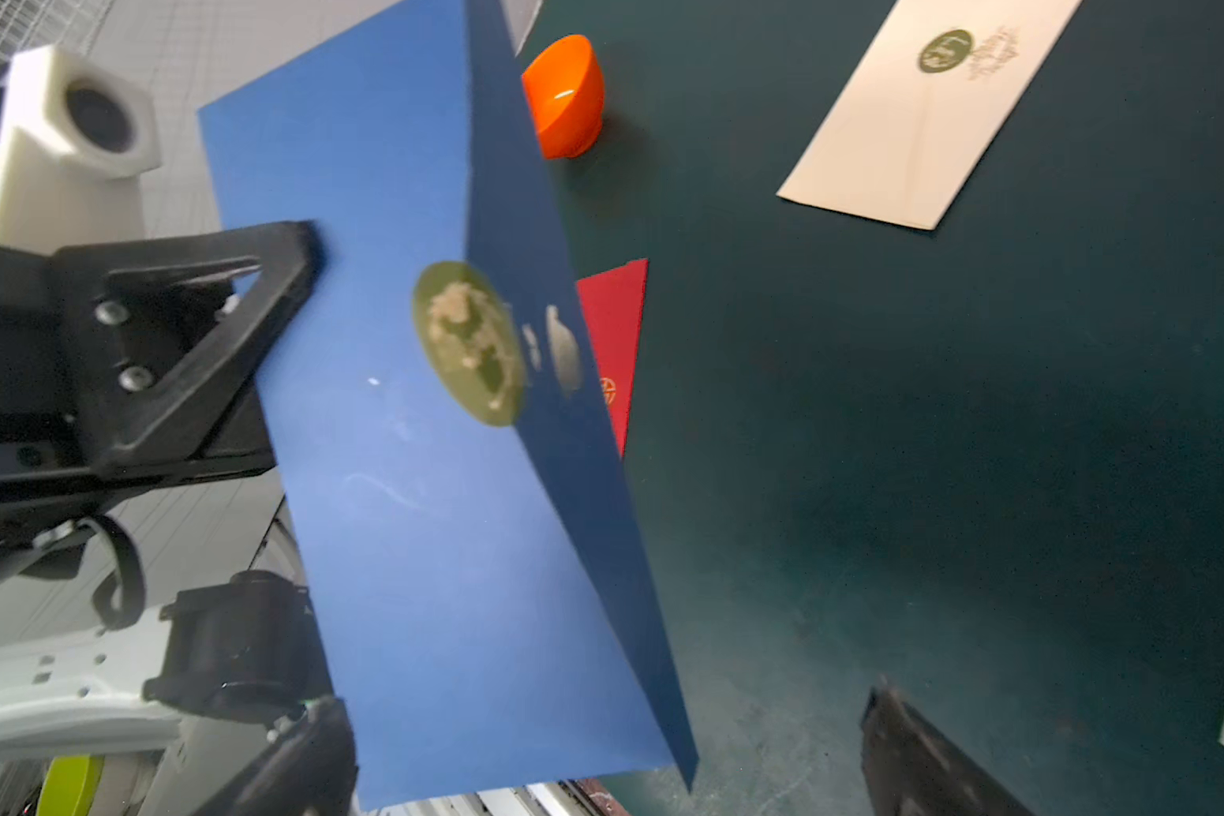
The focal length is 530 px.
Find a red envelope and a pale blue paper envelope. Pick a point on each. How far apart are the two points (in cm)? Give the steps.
Red envelope: pixel (613, 291), depth ≈ 43.9 cm
Pale blue paper envelope: pixel (461, 505), depth ≈ 13.7 cm
Difference across the image ≈ 13.4 cm
Depth difference = 43.9 - 13.7 = 30.2 cm
Distance = √(difference across the image² + depth difference²) = √(13.4² + 30.2²) = 33.0 cm
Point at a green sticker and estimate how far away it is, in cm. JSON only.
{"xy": [950, 48], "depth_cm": 33.2}
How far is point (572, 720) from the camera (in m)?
0.136
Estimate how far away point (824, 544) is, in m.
0.280
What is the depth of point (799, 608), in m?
0.277
